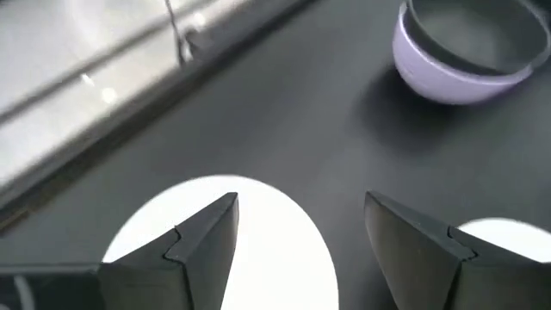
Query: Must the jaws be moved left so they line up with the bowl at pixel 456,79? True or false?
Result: False.
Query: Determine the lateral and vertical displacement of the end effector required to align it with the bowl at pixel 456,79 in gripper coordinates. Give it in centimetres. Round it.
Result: Right: 18cm; up: 3cm.
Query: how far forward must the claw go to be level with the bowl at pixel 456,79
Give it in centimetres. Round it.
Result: Approx. 21cm.
